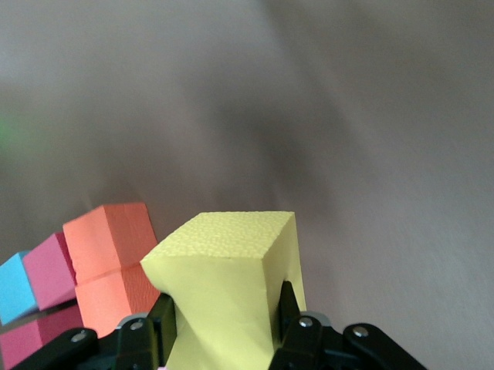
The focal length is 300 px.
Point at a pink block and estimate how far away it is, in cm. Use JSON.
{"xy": [47, 264], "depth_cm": 29.9}
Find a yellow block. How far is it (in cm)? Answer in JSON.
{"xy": [224, 265], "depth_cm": 11.6}
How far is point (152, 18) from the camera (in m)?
0.338
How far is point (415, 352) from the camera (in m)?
0.232
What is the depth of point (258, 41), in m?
0.289
